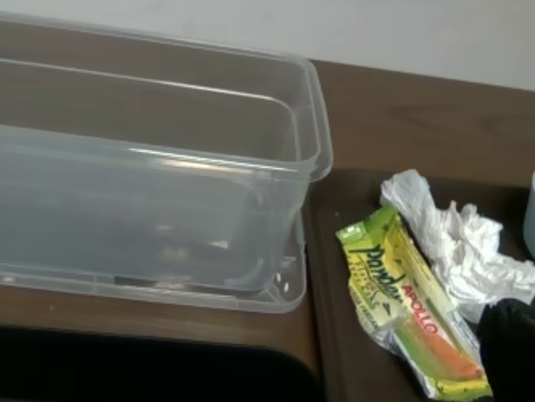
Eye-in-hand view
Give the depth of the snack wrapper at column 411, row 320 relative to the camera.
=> About 0.296 metres.
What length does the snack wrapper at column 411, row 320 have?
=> About 0.123 metres.
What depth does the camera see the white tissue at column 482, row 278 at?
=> About 0.316 metres.
